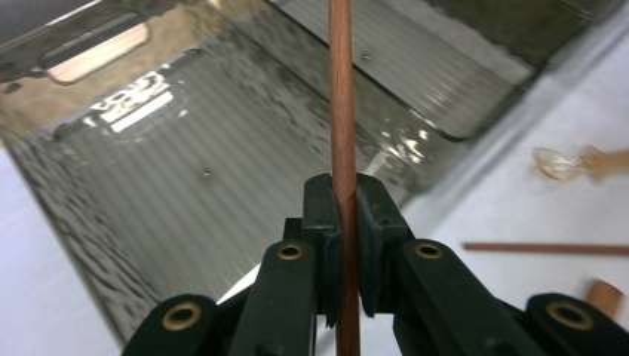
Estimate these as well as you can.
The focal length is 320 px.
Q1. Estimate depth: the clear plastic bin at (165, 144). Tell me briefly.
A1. Maybe 27 cm.

